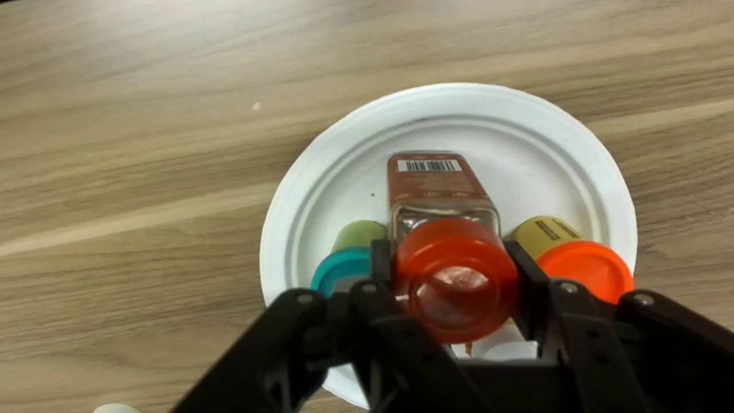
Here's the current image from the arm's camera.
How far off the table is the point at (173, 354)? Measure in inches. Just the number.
0.0
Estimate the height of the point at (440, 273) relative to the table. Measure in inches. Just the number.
4.6
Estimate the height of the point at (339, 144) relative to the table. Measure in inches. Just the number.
0.8
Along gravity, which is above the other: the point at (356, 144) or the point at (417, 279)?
point at (417, 279)
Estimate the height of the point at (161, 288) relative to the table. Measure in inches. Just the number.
0.0
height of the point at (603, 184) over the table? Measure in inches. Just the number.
0.8
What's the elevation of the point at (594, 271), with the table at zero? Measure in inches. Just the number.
2.1
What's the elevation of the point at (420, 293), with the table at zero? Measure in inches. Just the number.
4.6
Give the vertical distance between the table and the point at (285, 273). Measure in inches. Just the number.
0.7
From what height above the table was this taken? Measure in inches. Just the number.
9.3
